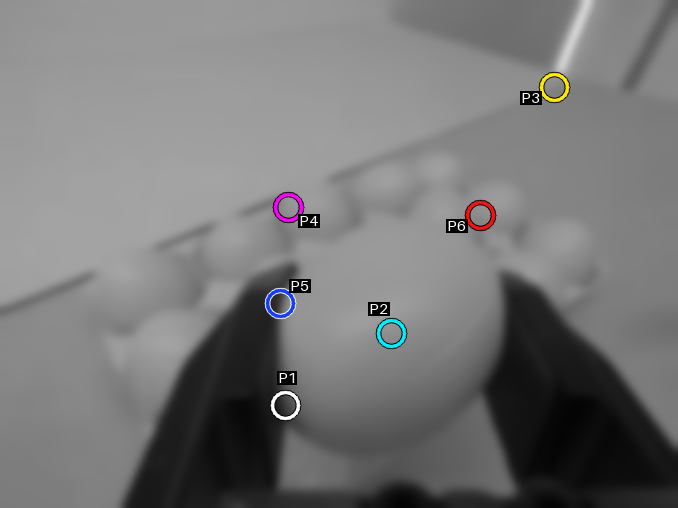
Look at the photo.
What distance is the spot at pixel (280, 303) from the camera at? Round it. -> 0.08 m.
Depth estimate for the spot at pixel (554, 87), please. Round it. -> 0.57 m.
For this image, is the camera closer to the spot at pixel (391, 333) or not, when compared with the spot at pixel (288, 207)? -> Yes.
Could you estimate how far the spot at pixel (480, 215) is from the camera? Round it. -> 0.24 m.
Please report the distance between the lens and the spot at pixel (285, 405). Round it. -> 0.07 m.
